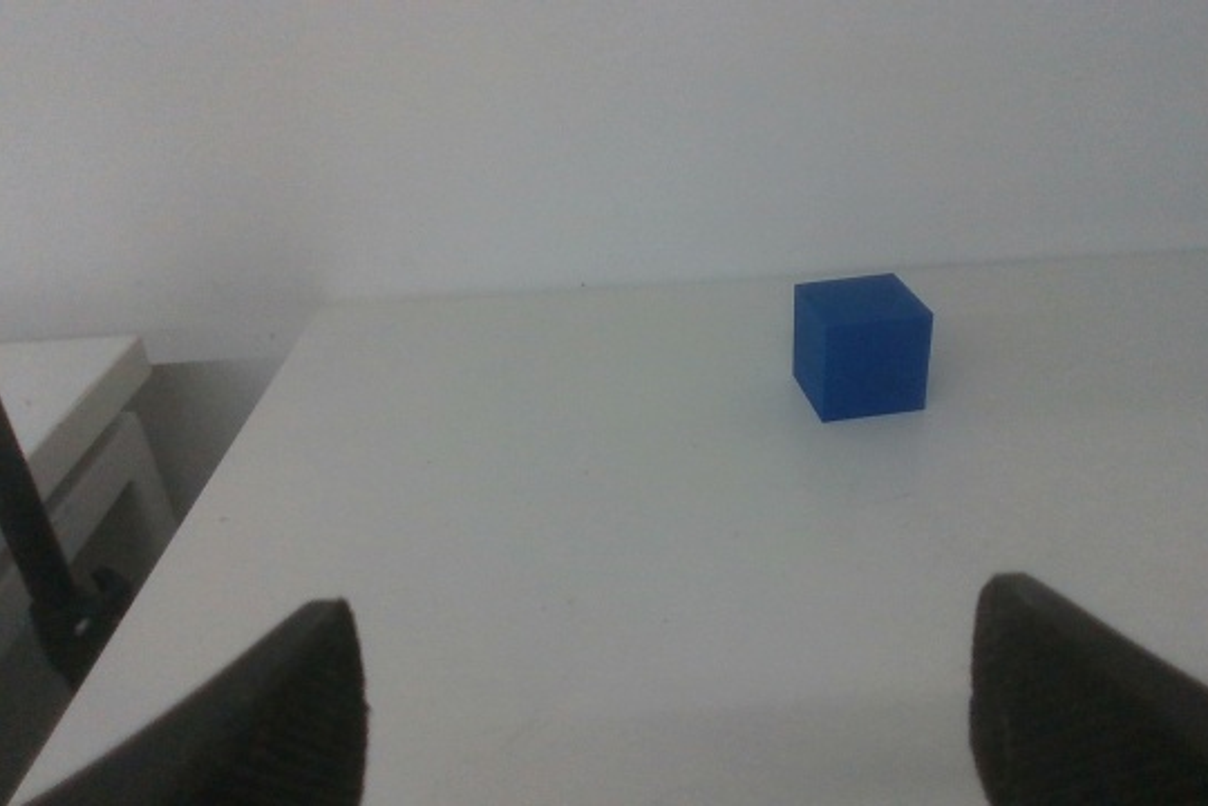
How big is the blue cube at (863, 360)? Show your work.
Actual span ≈ 6.8 cm
Opposite edges: (863, 278), (863, 415)
Span in pixels = 415 - 278 = 137 px
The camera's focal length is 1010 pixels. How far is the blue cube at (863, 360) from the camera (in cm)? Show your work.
Depth = focal length * actual span / span in pixels = 1010 * 6.8 / 137 = 50.1 cm
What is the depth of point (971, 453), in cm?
44.7
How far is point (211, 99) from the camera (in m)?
0.566
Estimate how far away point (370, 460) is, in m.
0.473
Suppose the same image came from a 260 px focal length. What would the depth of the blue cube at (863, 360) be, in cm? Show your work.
Depth = focal length * actual span / span in pixels = 260 * 6.8 / 137 = 12.9 cm
